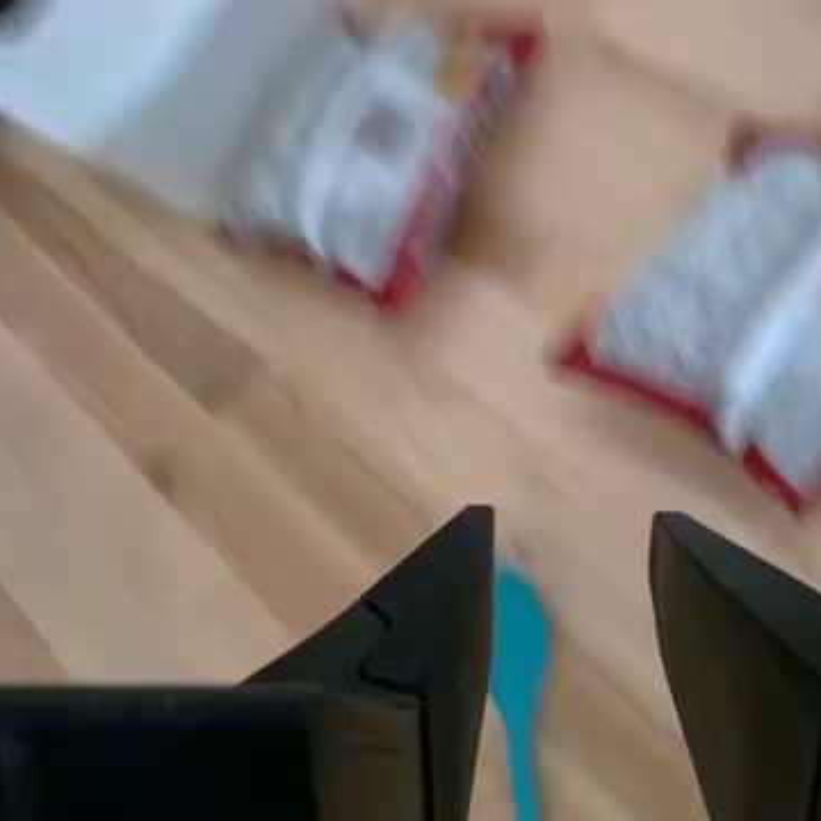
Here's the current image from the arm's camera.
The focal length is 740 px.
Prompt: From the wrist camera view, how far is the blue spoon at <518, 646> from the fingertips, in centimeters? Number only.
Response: 19.4

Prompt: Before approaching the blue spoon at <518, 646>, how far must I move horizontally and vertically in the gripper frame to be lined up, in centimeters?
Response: left: 0.6 / down: 13.0

